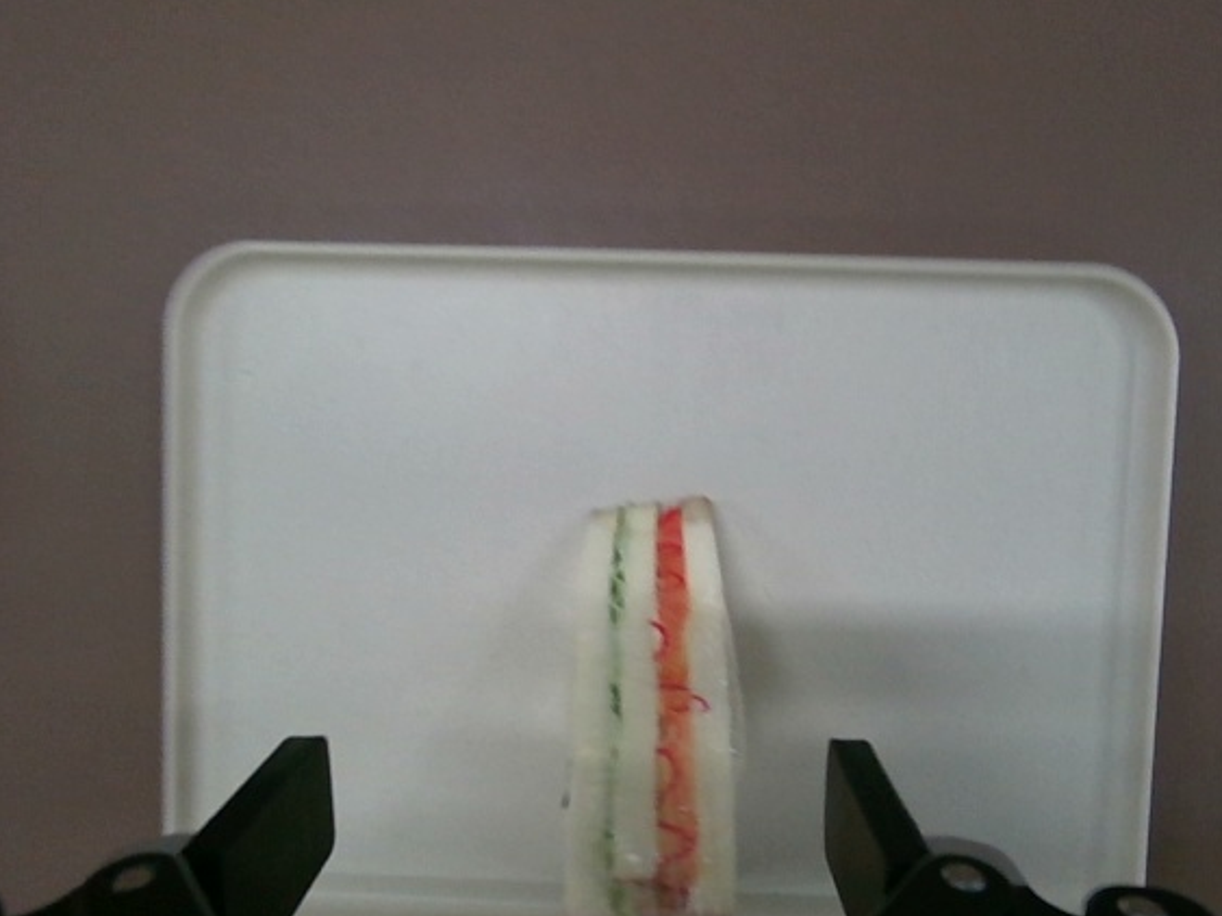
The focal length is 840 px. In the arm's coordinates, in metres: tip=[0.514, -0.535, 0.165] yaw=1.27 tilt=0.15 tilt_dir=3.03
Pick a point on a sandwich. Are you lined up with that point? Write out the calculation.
Sandwich: at (654, 719)
Spot straight below the gripper: (620, 633)
Gap right in the image: about 0.011 m
Gap up in the image: about -0.023 m
Image right, in the arm's axes = (cos(yaw), sin(yaw)) = (cos(1.27), sin(1.27)) = (0.296, 0.955)
Image up, in the arm's axes = (-sin(yaw), cos(yaw)) = (-0.955, 0.296)
Move = gap right * image right + gap up * image up = 0.011 * (0.296, 0.955) + (-0.023) * (-0.955, 0.296) = (0.025, 0.004) m
New position = tip + move = (0.514, -0.535) + (0.025, 0.004) = (0.539, -0.531) m
Distance to move = sqrt(0.025^2 + 0.004^2) = 0.025 m
Lined up (within 0.02 m)? 0.025 >= 0.02, so no
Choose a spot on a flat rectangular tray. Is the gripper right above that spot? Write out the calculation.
Flat rectangular tray: at (385, 495)
Spot straight below the gripper: (620, 633)
Gap right in the image: about -0.092 m
Gap up in the image: about 0.045 m
Image right, in the arm's axes = (cos(yaw), sin(yaw)) = (cos(1.27), sin(1.27)) = (0.296, 0.955)
Image up, in the arm's axes = (-sin(yaw), cos(yaw)) = (-0.955, 0.296)
Move = gap right * image right + gap up * image up = -0.092 * (0.296, 0.955) + 0.045 * (-0.955, 0.296) = (-0.070, -0.075) m
New position = tip + move = (0.514, -0.535) + (-0.070, -0.075) = (0.444, -0.610) m
Distance to move = sqrt((-0.070)^2 + (-0.075)^2) = 0.103 m
Lined up (within 0.02 m)? 0.103 >= 0.02, so no
